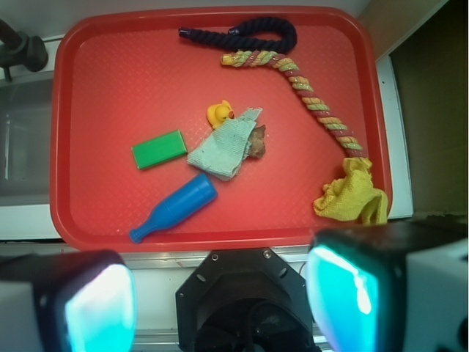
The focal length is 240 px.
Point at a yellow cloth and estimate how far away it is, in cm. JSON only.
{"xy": [352, 193], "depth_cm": 23.8}
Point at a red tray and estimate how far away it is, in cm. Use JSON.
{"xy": [96, 66], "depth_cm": 30.4}
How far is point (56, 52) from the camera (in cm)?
29.6
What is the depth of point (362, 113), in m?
0.303
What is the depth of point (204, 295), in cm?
26.3
